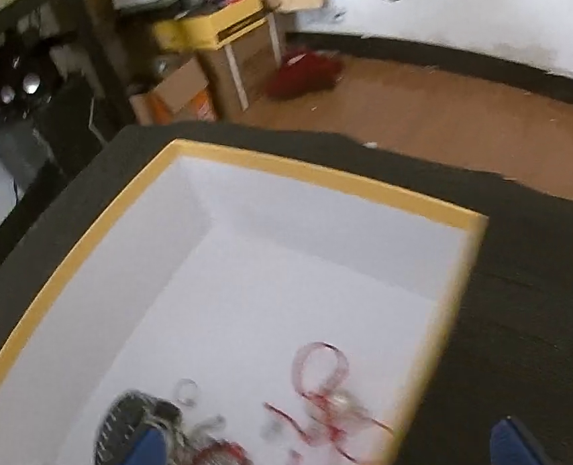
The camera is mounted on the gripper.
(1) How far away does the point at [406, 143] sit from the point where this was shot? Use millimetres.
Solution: 1142 millimetres
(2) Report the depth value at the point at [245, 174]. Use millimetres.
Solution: 306 millimetres
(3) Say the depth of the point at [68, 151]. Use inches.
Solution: 38.0 inches
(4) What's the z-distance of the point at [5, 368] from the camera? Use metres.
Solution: 0.226 metres
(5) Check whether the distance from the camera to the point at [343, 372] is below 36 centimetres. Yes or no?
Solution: yes
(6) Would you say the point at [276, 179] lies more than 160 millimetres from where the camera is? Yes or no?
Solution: yes
